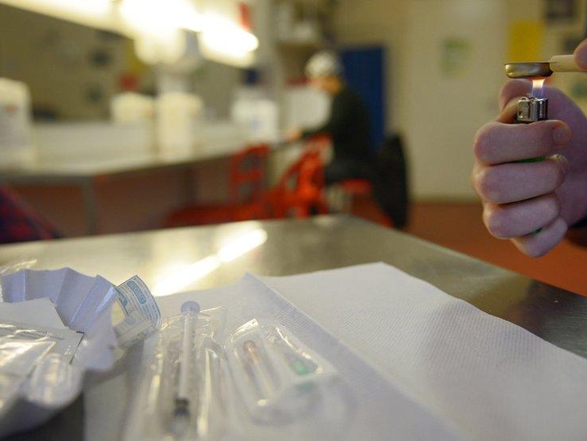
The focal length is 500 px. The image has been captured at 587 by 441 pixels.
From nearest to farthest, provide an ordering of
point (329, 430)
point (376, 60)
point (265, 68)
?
1. point (329, 430)
2. point (265, 68)
3. point (376, 60)

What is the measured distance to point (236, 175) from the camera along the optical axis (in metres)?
2.41

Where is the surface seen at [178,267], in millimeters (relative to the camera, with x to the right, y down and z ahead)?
(-148, 60, 649)

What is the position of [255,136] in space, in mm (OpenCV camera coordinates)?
(-290, -644, 3816)

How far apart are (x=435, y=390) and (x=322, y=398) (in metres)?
0.07

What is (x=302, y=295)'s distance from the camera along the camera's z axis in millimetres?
508

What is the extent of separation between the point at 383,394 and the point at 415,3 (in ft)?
17.7

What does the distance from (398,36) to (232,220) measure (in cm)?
421

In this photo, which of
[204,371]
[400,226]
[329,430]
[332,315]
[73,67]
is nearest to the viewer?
[329,430]

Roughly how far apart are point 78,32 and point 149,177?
847 millimetres

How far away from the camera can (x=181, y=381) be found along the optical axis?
0.33 meters

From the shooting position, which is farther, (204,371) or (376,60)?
(376,60)

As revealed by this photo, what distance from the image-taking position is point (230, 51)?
3.80m

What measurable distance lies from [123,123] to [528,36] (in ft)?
13.2

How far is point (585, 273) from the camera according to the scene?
2705mm

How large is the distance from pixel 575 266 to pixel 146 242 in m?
2.75

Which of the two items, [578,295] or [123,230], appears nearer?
[578,295]

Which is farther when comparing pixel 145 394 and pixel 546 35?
pixel 546 35

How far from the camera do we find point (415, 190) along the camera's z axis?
17.8 ft

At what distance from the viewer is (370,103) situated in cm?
570

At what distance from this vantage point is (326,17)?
18.4 ft

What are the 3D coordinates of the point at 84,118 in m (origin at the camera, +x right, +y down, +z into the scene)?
(-0.93, -0.45, 2.24)

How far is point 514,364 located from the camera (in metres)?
0.35
